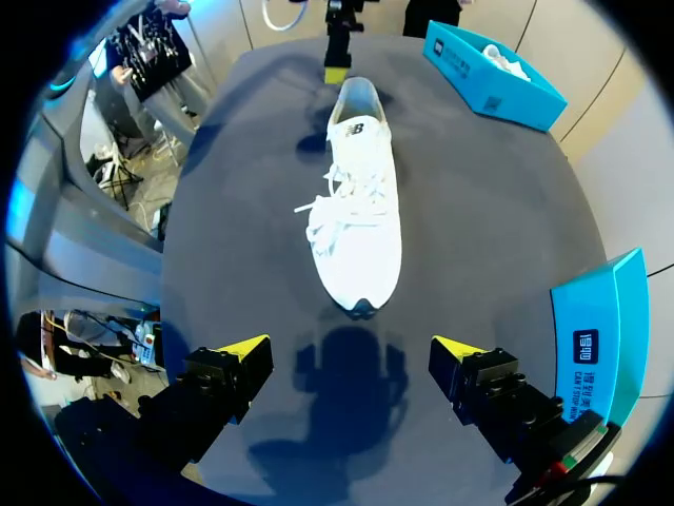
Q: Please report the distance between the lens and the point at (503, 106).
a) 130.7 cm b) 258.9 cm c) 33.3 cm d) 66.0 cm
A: c
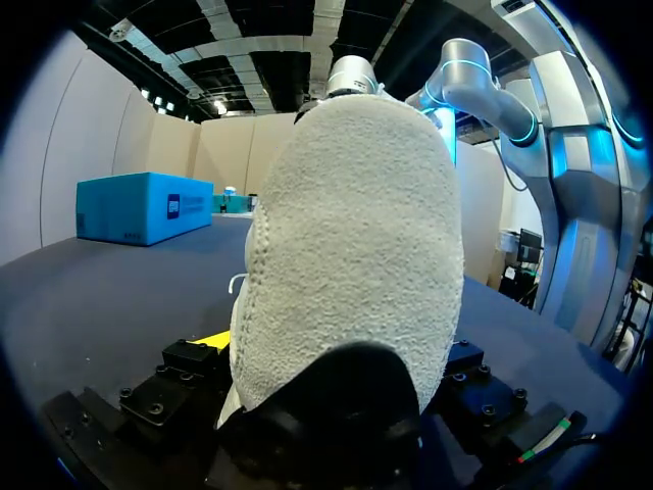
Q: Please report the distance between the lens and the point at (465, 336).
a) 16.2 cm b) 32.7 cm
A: a
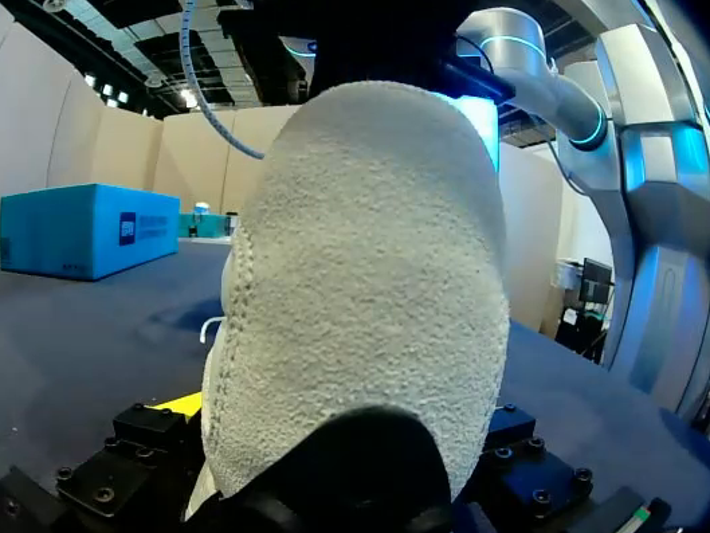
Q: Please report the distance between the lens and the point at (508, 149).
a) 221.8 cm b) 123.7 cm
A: a
